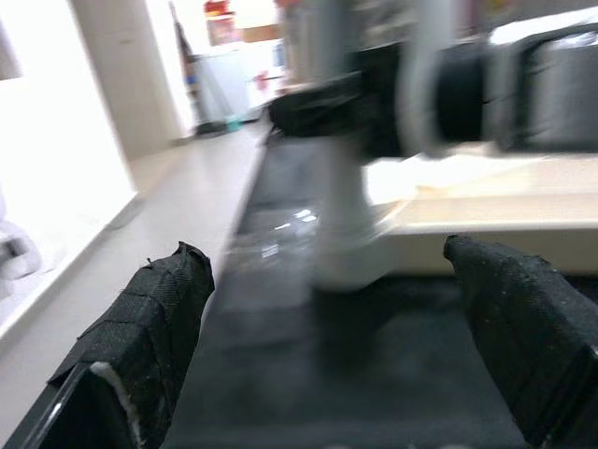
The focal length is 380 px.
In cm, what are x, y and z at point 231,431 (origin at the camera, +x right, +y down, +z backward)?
(-2.9, 9.2, -16.7)

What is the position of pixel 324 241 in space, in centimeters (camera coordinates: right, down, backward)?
(1.9, 1.1, -24.6)

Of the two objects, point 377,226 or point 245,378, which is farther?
point 377,226

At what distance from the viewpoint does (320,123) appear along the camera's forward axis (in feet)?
0.556

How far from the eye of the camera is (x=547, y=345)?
66 mm

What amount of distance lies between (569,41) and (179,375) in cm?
14.5

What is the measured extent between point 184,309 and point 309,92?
0.120 meters

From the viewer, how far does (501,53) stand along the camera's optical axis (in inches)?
5.01

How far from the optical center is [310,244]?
302 millimetres

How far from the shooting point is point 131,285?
77 mm

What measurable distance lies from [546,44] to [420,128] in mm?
51

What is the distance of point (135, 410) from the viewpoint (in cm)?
6.5

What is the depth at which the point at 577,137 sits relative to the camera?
0.122 meters

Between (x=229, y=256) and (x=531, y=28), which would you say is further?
(x=229, y=256)

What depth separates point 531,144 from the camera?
13.1 cm

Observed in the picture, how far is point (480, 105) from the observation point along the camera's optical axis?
5.58 inches

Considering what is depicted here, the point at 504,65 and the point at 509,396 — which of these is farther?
the point at 504,65

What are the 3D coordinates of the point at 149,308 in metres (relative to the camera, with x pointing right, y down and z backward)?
(-0.027, 0.015, -0.070)

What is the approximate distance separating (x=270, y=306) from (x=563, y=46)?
0.195m

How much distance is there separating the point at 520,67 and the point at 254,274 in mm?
207

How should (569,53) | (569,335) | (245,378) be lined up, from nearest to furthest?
(569,335)
(569,53)
(245,378)

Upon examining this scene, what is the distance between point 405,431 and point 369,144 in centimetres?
13.0

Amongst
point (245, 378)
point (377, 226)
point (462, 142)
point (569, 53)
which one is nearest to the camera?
point (569, 53)
